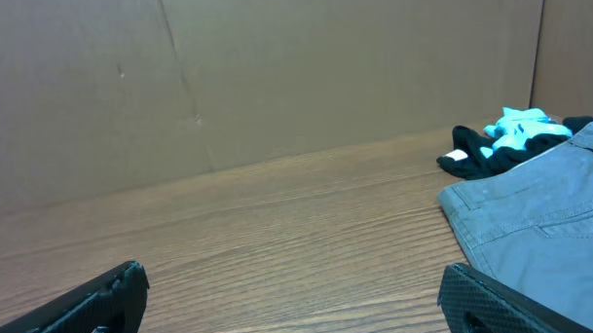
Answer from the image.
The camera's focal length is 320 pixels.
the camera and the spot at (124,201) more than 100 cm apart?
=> no
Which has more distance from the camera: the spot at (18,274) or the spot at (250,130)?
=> the spot at (250,130)
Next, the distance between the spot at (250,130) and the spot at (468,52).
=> 44.2 cm
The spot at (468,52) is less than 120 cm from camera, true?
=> yes
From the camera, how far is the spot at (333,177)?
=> 53.5 cm
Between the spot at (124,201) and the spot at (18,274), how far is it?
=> 18.8 cm
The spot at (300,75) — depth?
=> 57.6 cm
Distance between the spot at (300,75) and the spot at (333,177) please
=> 19.8 cm
